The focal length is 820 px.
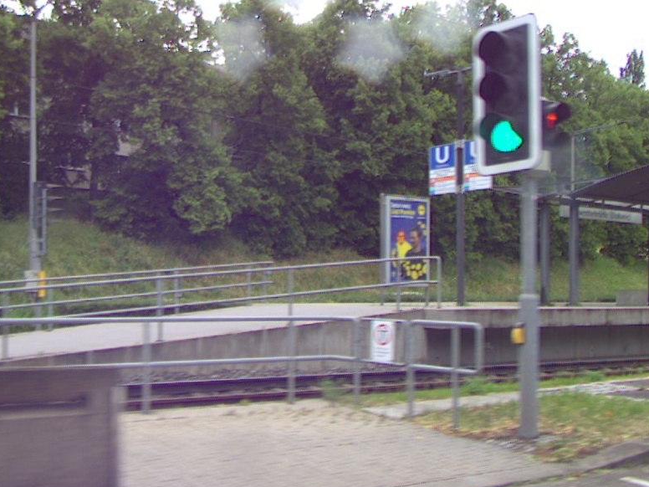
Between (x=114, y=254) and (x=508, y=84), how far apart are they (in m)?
27.7

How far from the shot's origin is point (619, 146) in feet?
220

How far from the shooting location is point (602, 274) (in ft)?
203

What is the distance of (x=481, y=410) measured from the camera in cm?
867

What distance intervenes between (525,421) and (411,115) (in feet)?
135

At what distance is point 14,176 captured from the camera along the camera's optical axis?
40842 mm

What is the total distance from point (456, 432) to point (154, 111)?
30082 millimetres

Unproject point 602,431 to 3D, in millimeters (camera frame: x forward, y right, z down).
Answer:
(7925, 2447, 1639)

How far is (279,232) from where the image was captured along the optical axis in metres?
42.7

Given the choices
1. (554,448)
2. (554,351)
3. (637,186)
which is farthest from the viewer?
(637,186)

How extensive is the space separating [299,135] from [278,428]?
1418 inches

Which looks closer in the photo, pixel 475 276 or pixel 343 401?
pixel 343 401

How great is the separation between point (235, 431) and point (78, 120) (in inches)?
1494

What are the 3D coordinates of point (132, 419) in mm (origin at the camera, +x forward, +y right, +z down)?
(7315, -1749, 1552)

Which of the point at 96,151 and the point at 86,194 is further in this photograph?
the point at 86,194

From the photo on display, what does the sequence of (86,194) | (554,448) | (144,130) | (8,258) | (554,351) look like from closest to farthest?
(554,448) → (554,351) → (8,258) → (144,130) → (86,194)

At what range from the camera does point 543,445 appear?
7.42m

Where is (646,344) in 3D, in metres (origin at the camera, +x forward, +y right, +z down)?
(20.80, 7.36, 2.28)

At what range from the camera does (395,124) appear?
4699cm

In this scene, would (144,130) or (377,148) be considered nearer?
(144,130)

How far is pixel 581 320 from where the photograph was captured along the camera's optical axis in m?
18.0

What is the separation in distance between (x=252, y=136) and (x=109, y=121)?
8935 millimetres

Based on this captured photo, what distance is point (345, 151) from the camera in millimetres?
46334
